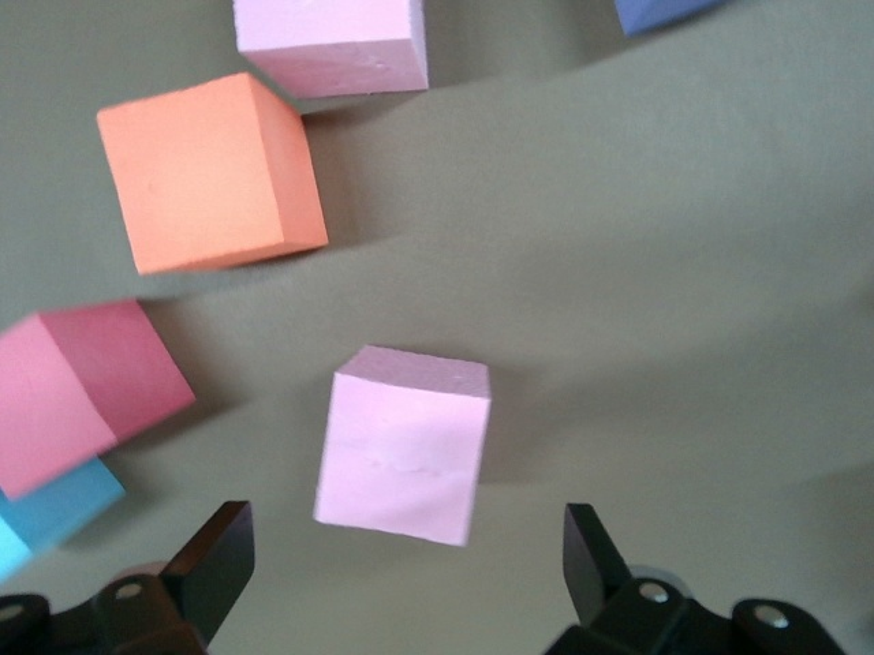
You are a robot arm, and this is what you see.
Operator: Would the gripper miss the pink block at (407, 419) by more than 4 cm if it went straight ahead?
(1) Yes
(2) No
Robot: 2
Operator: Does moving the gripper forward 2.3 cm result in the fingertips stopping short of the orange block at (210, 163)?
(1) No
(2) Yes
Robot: 2
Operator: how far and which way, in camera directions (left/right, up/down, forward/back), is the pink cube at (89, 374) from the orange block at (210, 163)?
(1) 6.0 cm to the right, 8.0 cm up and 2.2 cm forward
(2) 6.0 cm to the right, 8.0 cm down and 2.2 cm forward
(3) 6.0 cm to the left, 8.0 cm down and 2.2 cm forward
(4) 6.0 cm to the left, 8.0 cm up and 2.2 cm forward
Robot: 3
